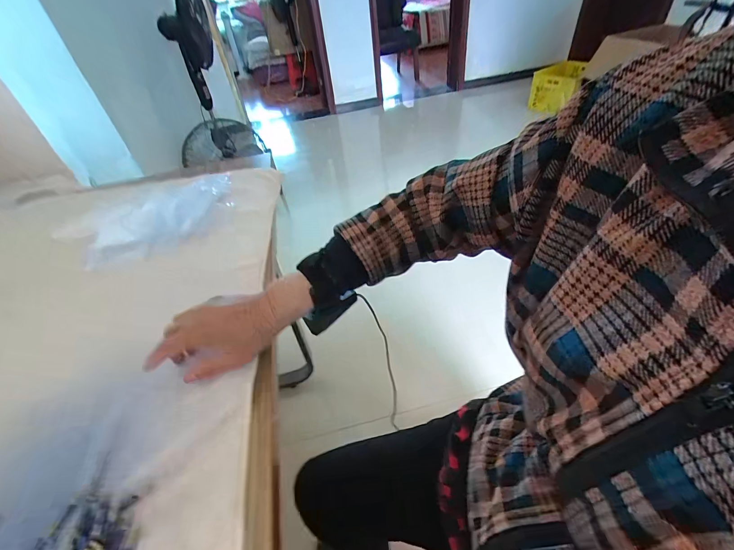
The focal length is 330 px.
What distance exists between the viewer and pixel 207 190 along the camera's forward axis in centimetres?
63.1

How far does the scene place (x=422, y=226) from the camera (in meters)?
0.362

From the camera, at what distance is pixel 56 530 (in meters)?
0.271

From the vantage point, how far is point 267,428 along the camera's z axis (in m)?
0.328

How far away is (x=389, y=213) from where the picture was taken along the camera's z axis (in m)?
0.363

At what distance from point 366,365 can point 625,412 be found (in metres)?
1.046

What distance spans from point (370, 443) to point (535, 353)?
16.52 inches

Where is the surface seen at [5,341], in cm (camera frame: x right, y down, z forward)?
(-51.1, 9.4, 46.2)

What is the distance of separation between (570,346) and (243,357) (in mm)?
301

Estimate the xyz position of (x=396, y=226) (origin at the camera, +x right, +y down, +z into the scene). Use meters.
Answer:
(0.032, -0.053, 0.360)

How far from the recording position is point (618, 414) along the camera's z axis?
173 mm

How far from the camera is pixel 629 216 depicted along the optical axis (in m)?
0.182

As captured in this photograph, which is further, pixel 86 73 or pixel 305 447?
pixel 86 73

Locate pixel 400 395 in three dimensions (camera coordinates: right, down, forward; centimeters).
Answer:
(10.8, 39.1, 105.7)

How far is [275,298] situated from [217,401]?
4.71 inches

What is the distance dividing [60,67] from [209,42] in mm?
733

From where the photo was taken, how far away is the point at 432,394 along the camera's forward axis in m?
1.078

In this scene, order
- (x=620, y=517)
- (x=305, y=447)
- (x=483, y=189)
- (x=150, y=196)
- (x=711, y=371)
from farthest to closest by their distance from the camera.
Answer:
(x=305, y=447) > (x=150, y=196) > (x=483, y=189) > (x=620, y=517) > (x=711, y=371)

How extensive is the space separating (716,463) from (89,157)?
1.886 m

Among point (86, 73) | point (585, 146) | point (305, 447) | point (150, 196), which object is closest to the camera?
point (585, 146)

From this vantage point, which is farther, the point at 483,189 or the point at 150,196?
the point at 150,196

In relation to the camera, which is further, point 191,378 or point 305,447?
point 305,447

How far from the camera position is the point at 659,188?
0.570ft
